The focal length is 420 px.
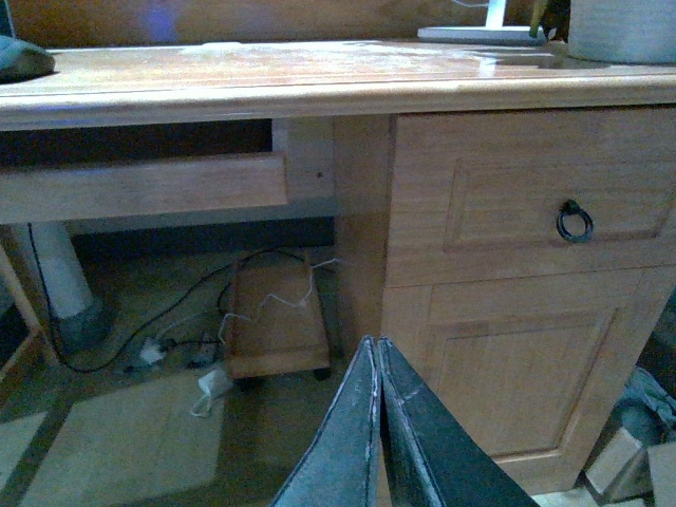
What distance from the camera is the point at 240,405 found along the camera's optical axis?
3.559 ft

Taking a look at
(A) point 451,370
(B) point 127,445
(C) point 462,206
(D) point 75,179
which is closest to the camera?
(D) point 75,179

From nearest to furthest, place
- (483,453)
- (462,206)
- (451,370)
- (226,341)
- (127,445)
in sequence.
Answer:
(483,453), (462,206), (451,370), (127,445), (226,341)

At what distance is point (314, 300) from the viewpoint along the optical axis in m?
1.368

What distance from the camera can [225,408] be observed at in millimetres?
1075

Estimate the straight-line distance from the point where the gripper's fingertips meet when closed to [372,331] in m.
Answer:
0.514

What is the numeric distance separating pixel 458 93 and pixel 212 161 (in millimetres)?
225

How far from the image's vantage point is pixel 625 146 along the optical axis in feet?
1.385

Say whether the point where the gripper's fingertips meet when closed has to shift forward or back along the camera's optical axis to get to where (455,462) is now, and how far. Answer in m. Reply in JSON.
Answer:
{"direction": "back", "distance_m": 0.037}

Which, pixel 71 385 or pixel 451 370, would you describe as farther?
pixel 71 385

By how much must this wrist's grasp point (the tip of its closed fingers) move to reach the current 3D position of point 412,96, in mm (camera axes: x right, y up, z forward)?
(57, 164, 266)

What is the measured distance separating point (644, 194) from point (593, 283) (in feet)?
0.406

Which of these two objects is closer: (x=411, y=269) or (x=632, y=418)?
(x=411, y=269)

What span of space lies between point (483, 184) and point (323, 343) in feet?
2.779

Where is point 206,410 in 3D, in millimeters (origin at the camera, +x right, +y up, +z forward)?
(-336, -388, 1069)

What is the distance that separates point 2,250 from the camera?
3.524ft

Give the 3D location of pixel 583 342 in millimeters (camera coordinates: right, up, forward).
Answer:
(349, -120, 594)

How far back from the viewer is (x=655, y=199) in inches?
18.28

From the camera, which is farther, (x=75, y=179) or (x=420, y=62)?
(x=420, y=62)

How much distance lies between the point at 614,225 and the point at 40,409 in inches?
52.11

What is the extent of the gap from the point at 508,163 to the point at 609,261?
0.212 metres

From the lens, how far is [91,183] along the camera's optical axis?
36.6cm

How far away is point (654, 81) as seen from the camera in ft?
1.260

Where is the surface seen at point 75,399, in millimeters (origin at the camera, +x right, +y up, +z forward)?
(-703, -379, 1115)

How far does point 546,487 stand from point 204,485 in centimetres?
69.5

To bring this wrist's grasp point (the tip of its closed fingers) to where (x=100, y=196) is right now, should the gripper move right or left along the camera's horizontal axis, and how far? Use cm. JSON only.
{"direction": "left", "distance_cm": 22.0}

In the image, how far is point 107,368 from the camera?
122.0 cm
